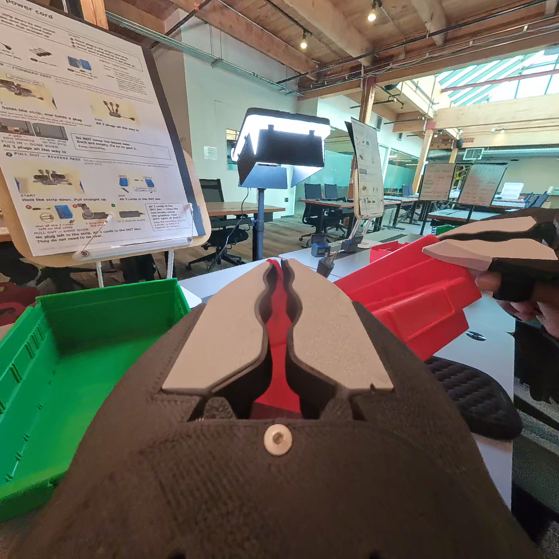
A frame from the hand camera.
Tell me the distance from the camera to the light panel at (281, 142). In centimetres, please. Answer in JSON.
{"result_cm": 54.6}
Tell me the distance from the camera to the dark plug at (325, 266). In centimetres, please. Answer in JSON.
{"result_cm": 68.5}
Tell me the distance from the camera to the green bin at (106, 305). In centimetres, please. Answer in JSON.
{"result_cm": 42.8}
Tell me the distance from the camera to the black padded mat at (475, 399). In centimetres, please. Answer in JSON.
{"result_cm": 33.5}
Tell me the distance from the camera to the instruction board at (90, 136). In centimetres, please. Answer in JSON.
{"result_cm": 43.6}
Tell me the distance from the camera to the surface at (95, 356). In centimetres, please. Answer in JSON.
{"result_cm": 40.2}
